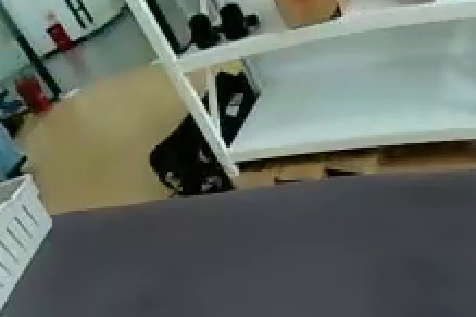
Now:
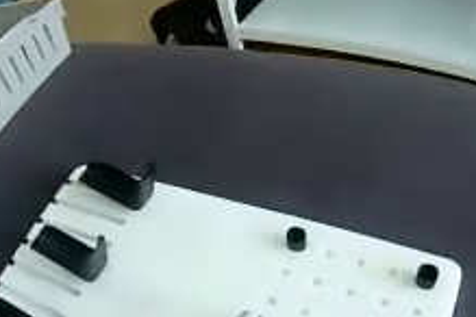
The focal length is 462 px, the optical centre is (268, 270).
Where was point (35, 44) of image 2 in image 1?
[19, 224]
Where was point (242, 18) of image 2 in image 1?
[230, 142]
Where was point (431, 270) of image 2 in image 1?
out of view
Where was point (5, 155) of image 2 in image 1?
out of view
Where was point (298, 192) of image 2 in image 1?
out of view
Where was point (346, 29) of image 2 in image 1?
[327, 127]
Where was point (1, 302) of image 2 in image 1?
out of view
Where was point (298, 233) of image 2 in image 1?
out of view
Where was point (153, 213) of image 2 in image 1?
out of view
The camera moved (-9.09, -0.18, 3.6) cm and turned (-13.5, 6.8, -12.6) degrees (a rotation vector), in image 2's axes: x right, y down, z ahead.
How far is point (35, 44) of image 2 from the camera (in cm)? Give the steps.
Same point in image 1: (19, 224)
Lens distortion: too large to triangulate
Estimated depth ≈ 41.8 cm
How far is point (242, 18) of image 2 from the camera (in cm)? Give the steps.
Same point in image 1: (230, 142)
Lens distortion: too large to triangulate
Estimated depth ≈ 151.7 cm
